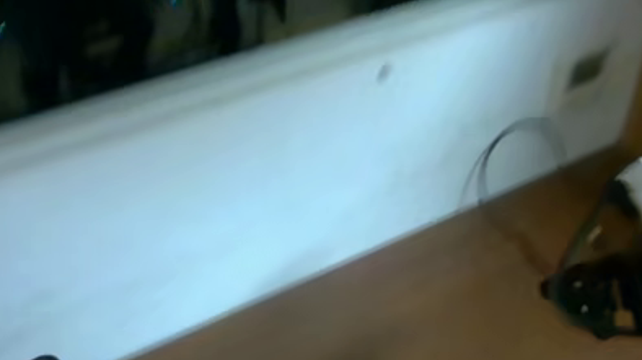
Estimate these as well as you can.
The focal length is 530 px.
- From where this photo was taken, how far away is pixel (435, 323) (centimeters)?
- I'd estimate 79.3 centimeters.
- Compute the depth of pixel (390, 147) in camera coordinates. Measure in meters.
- That's 0.817 meters.
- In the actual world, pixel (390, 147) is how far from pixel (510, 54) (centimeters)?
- Roughly 24.1 centimeters.
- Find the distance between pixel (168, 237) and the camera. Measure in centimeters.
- Depth: 71.6 centimeters.
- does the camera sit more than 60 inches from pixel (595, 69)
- No
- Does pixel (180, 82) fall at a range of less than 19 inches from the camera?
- No
